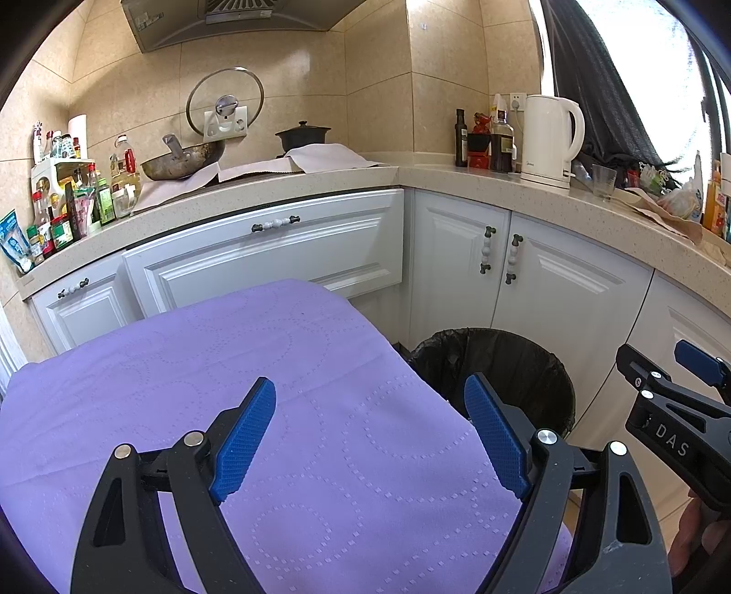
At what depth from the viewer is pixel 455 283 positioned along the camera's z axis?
760mm

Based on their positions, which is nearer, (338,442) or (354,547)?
(354,547)

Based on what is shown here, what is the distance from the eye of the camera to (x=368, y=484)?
0.186 metres

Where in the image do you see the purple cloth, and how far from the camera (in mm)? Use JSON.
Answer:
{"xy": [229, 389], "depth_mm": 271}

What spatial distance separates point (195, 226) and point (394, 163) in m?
0.749

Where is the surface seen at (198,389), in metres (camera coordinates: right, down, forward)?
(-0.196, 0.094, 0.269)

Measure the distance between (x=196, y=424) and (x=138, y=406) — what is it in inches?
3.93

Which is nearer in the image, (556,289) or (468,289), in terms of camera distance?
(556,289)

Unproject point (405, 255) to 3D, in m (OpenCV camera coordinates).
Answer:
(0.121, -0.172, 0.920)

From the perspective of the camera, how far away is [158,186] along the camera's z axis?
59.5 cm

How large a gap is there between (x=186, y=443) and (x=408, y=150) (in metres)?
1.025

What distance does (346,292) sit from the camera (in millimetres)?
830

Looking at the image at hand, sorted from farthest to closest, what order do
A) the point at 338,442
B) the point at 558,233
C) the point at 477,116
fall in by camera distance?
the point at 477,116 → the point at 558,233 → the point at 338,442

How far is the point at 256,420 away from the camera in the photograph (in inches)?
3.63

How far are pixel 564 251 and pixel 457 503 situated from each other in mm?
501

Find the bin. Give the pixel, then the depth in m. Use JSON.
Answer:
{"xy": [526, 366], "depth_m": 0.429}

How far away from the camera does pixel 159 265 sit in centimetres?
50.7

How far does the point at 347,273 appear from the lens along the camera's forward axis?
0.806 m

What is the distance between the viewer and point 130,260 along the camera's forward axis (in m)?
0.455
